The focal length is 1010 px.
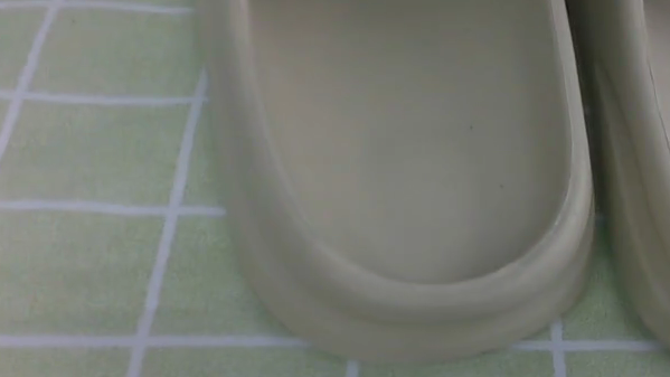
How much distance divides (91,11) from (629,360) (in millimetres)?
188

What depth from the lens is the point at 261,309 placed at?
0.242m

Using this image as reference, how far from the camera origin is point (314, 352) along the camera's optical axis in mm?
233

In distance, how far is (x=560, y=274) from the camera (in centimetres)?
21.9

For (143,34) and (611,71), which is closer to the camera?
(611,71)

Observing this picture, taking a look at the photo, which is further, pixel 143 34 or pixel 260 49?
pixel 143 34

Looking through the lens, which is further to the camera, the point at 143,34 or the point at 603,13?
the point at 143,34

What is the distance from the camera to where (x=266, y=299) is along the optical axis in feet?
0.767

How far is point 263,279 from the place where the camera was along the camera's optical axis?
232 mm

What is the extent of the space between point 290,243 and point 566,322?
7.0 cm

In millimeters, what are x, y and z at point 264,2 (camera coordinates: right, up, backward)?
(-19, 51, -282)

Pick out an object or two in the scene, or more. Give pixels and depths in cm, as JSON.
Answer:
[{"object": "beige slides", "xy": [588, 65], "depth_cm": 25.9}]

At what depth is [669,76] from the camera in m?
0.265

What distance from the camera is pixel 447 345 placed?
0.715 feet

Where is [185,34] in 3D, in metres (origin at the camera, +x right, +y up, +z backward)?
(-0.043, 0.045, -0.306)

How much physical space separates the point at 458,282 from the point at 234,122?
0.211 ft

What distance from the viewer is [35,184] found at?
0.885 ft

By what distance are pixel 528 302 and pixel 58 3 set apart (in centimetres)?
17.7
